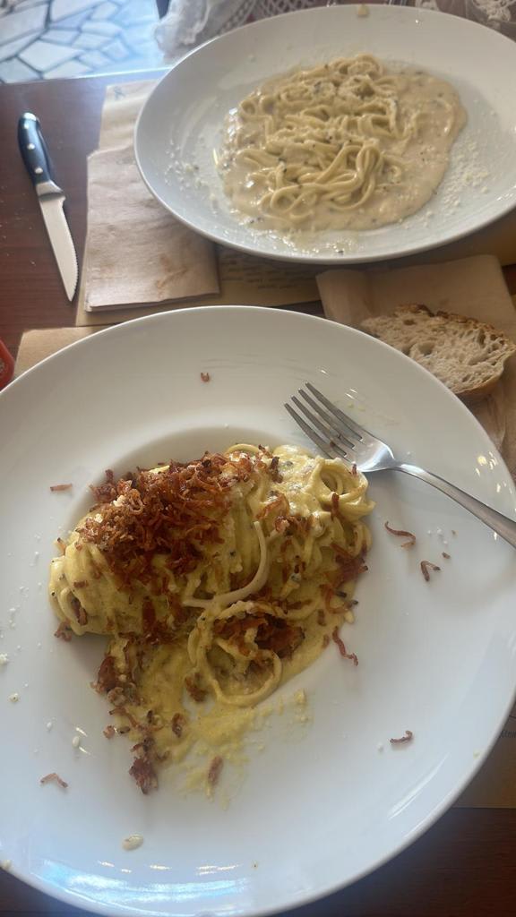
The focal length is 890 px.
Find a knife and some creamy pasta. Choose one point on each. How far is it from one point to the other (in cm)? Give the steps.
Knife: at (47, 198), depth ~ 69.5 cm
Creamy pasta: at (212, 589), depth ~ 48.8 cm
Offset across the image ~ 30.9 cm
Depth offset = 69.5 - 48.8 = 20.7 cm
Total distance = sqrt(offset across the image**2 + depth offset**2) = sqrt(30.9**2 + 20.7**2) = 37.2 cm
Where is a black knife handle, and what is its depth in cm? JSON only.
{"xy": [36, 154], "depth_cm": 70.5}
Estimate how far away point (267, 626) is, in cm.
47.6
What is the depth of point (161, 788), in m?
0.43
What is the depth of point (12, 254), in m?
0.67
